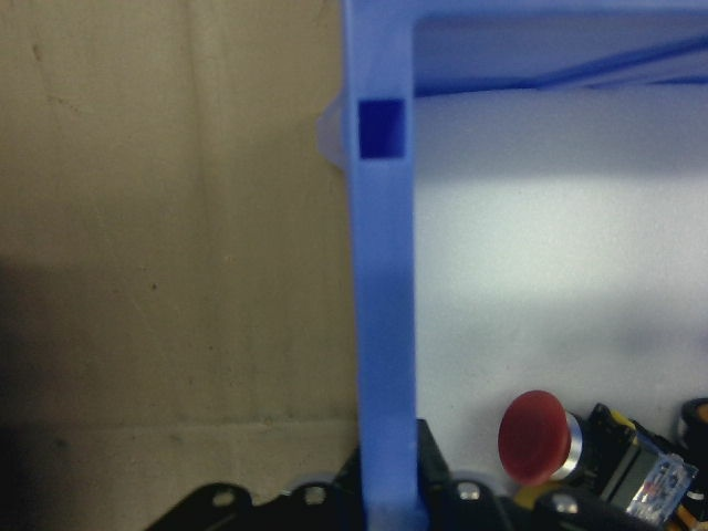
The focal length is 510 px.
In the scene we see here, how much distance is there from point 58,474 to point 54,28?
218mm

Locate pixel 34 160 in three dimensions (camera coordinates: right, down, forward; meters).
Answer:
(-0.146, -0.047, 0.230)

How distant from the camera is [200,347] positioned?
0.25 m

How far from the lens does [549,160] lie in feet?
0.78

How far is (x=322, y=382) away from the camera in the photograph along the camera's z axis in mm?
262

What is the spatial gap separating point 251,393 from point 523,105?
191mm

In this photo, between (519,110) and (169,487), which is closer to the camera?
(519,110)

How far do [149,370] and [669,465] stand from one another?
240 millimetres

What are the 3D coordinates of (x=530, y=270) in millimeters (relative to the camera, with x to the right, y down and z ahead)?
(83, 3, 247)

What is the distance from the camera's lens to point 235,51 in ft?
0.73

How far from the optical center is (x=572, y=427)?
23.0 cm

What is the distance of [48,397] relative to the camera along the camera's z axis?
0.841ft

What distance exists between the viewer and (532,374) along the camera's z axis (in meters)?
0.26

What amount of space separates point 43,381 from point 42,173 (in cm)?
10.3

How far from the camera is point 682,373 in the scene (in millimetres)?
263

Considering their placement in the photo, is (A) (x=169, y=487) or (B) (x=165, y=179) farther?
(A) (x=169, y=487)

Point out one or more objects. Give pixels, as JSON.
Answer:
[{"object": "red mushroom button", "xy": [533, 435]}]
